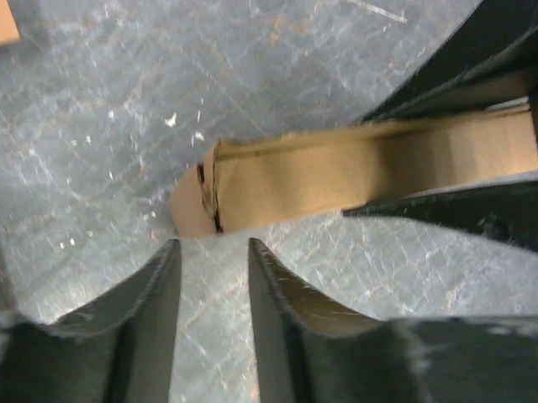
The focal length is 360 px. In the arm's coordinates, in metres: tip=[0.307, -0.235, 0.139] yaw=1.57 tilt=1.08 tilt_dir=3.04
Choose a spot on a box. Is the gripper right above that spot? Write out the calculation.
Box: pixel (268, 180)
Spot straight below the gripper: (183, 259)
Error right in the image ≈ 0.022 m
Error up in the image ≈ 0.027 m
Image right, in the arm's axes = (cos(yaw), sin(yaw)) = (cos(1.57), sin(1.57)) = (0.001, 1.000)
Image up, in the arm's axes = (-sin(yaw), cos(yaw)) = (-1.000, 0.001)
Move = error right · image right + error up · image up = 0.022 · (0.001, 1.000) + 0.027 · (-1.000, 0.001) = (-0.027, 0.022) m
New position = tip + move = (0.307, -0.235) + (-0.027, 0.022) = (0.280, -0.213) m
Length of the move = √((-0.027)² + 0.022²) = 0.035 m
Lined up (within 0.02 m)? 0.035 ≥ 0.02, so no
